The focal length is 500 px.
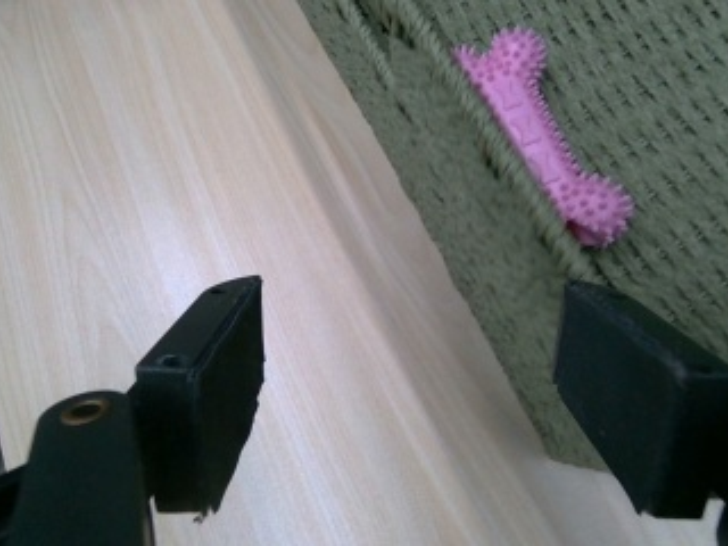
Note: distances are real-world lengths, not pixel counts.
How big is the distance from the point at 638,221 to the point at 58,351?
0.985 ft

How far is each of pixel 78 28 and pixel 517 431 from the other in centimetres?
35.9

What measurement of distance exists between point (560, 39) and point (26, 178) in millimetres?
318

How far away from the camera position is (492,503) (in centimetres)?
21.2

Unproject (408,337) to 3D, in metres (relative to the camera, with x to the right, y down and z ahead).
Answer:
(0.021, 0.031, 0.237)

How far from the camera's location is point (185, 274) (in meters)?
0.262

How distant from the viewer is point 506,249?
0.154m

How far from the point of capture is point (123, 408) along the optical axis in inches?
2.60

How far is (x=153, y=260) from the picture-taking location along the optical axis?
266 millimetres

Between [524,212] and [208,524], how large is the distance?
0.198 m

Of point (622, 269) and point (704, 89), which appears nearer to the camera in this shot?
point (622, 269)

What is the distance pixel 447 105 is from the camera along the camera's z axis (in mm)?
145

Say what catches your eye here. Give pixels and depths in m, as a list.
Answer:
- pink bone toy (549, 142): 0.222 m

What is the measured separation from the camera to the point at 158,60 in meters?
0.304

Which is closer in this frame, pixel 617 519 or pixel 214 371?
pixel 214 371

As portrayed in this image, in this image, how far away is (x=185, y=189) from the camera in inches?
10.86

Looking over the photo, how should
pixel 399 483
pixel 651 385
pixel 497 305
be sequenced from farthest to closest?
pixel 399 483, pixel 497 305, pixel 651 385

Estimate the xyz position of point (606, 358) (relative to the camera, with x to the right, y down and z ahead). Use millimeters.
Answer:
(40, 14, 82)
